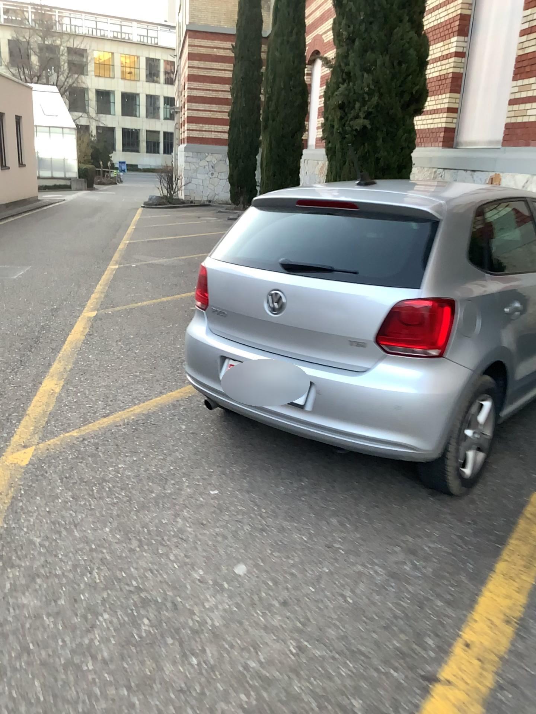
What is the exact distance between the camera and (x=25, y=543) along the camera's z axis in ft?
7.97

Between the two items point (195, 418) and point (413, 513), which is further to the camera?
point (195, 418)

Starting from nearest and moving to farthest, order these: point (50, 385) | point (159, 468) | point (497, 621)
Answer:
1. point (497, 621)
2. point (159, 468)
3. point (50, 385)

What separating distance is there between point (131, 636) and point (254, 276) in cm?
155

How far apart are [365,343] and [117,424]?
170cm

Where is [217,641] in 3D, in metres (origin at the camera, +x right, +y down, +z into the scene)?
(-0.16, 0.95, 1.93)

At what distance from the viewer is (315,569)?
2.31m

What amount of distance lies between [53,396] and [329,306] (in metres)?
2.19

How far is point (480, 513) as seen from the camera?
9.05ft

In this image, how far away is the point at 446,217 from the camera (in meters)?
2.51

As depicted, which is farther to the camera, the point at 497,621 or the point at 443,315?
the point at 443,315

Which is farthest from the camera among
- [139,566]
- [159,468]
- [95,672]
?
[159,468]

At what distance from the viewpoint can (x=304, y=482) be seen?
2.96 metres

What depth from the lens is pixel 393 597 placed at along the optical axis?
217 cm

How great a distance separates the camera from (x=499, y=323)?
104 inches

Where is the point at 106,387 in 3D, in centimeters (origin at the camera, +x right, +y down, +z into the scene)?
(-109, 26, 404)

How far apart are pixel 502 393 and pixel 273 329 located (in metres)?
1.24

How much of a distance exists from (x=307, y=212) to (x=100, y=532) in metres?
1.74

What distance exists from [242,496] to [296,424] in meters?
0.47

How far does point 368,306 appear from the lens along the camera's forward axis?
8.13 feet

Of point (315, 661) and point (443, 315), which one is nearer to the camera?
point (315, 661)

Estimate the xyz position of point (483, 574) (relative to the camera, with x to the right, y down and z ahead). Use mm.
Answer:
(838, 875, 2301)

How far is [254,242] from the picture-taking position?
2.96 metres
